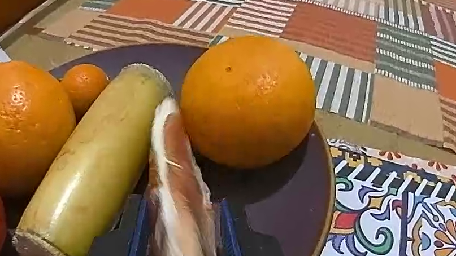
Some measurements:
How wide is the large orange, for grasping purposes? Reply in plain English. Measured across, the large orange comes to 60 mm.
